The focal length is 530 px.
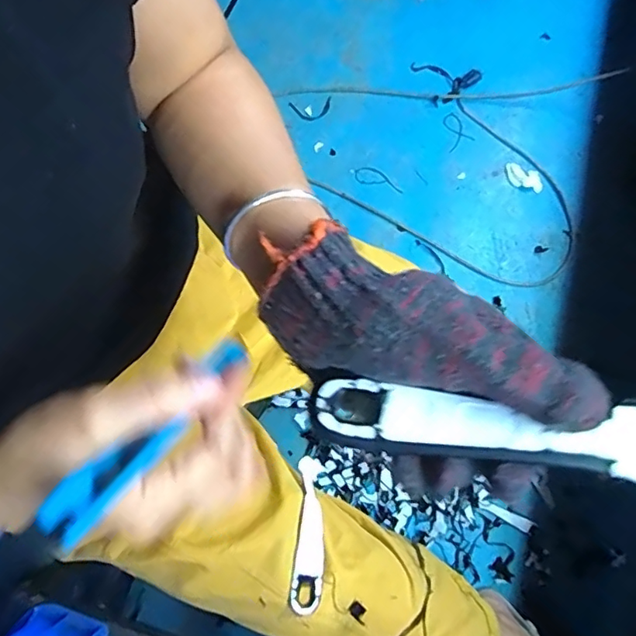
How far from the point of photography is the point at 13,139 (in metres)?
0.20

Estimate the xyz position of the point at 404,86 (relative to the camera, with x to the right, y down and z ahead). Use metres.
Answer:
(0.201, -0.538, 1.234)

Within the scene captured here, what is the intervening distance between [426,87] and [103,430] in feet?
3.98

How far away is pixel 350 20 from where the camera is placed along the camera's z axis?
127.0 centimetres

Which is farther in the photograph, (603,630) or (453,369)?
(603,630)

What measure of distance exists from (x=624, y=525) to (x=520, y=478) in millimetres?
928

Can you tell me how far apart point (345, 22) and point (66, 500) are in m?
1.32

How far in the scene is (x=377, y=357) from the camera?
0.736ft

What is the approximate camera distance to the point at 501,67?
1.24 metres

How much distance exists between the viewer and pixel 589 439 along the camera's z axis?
220mm

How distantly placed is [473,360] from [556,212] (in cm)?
107.7

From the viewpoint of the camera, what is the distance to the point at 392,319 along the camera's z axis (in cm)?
22.0

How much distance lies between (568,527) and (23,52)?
1110 millimetres

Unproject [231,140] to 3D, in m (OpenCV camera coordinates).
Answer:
(-0.049, -0.100, 0.300)

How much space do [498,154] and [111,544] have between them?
109.9 cm

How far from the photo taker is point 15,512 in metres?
0.24

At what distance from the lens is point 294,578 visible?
0.46m

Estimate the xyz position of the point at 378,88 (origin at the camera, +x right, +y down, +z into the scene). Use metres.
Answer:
(0.139, -0.532, 1.228)

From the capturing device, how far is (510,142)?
3.954ft

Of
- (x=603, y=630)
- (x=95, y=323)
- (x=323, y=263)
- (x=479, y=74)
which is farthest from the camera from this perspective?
(x=479, y=74)

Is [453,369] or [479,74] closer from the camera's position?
[453,369]

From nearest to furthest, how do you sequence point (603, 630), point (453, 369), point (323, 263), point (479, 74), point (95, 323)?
point (453, 369) → point (323, 263) → point (95, 323) → point (603, 630) → point (479, 74)

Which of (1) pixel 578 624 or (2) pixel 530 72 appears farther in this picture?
(2) pixel 530 72
